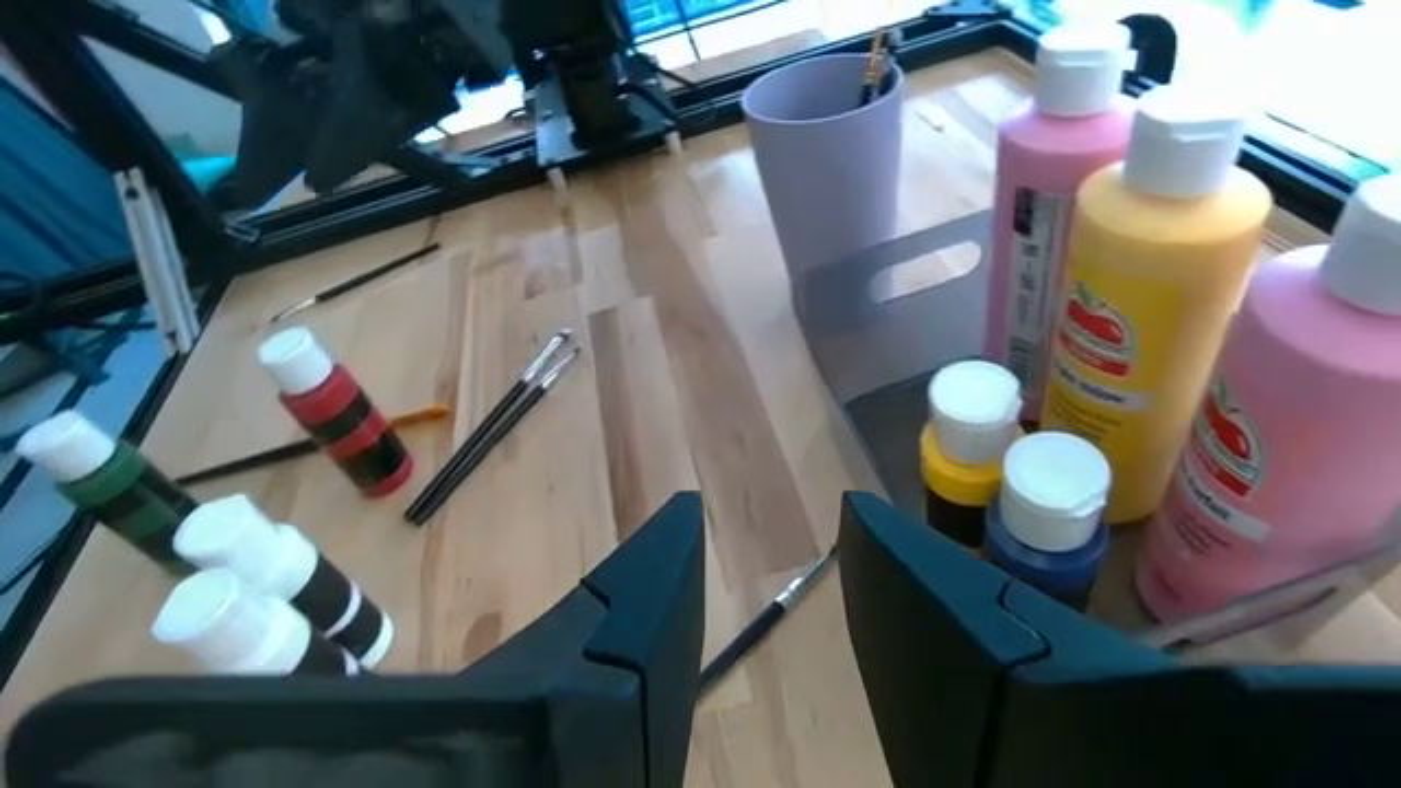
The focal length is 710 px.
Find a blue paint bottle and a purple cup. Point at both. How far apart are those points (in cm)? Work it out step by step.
Blue paint bottle: at (1047, 535), depth ≈ 18.9 cm
Purple cup: at (824, 141), depth ≈ 33.8 cm
Offset across the image ≈ 16.2 cm
Depth offset = 33.8 - 18.9 = 14.9 cm
Total distance = √(offset across the image² + depth offset²) = √(16.2² + 14.9²) = 22.0 cm
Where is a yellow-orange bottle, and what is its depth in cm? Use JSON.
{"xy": [1170, 206], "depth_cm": 19.7}
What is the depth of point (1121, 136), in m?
0.234
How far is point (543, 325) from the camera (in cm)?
47.2
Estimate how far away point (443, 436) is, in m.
0.413
